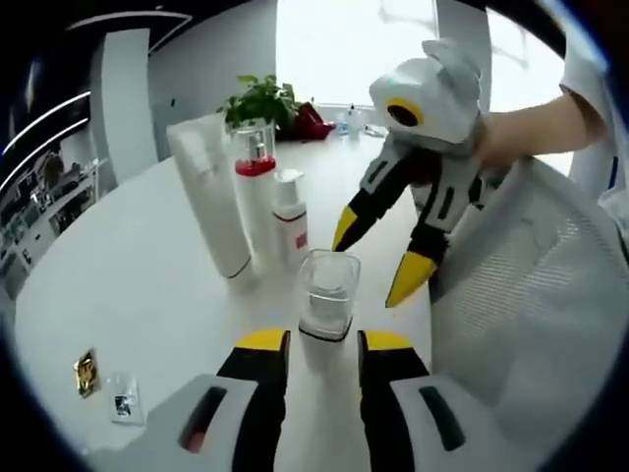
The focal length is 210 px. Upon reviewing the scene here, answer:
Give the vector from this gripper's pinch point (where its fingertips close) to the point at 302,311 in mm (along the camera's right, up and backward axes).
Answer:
(-15, -28, -84)

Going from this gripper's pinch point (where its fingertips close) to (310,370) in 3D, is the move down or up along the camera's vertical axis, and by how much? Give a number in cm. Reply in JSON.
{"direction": "down", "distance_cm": 6.8}

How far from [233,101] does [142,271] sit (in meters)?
0.780

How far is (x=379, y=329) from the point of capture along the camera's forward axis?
0.189 metres

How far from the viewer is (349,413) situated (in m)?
0.123

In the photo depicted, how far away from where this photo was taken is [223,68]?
177.4 centimetres

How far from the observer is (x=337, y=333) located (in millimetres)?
172

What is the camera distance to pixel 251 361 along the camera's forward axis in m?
0.068

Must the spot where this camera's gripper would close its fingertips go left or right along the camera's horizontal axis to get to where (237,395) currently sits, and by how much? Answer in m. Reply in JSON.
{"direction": "left", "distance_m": 0.022}

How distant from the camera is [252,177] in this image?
0.643 feet

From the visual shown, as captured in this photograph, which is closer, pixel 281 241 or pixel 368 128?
pixel 281 241

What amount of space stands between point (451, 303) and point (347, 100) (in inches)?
91.08

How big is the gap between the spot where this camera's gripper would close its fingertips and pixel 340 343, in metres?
0.079

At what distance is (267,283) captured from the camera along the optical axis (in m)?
0.239

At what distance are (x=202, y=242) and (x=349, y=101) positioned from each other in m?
2.245

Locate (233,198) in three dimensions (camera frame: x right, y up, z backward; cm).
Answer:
(-8.0, 3.5, -18.1)

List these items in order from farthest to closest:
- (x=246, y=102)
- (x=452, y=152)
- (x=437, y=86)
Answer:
(x=246, y=102), (x=452, y=152), (x=437, y=86)

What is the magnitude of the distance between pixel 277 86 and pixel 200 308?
0.949 m

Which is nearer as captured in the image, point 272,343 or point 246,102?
point 272,343

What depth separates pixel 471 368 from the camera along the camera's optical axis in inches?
4.80

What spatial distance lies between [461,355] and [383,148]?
0.703 feet

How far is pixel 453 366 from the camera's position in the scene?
0.141 m

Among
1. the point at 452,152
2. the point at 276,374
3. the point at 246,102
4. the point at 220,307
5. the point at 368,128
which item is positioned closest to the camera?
the point at 276,374

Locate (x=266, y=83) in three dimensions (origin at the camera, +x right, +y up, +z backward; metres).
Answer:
(-0.240, 0.702, -0.748)

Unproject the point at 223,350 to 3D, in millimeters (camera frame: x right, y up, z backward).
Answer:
(-93, -112, -166)

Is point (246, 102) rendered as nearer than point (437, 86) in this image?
No

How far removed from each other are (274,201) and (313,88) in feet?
7.671
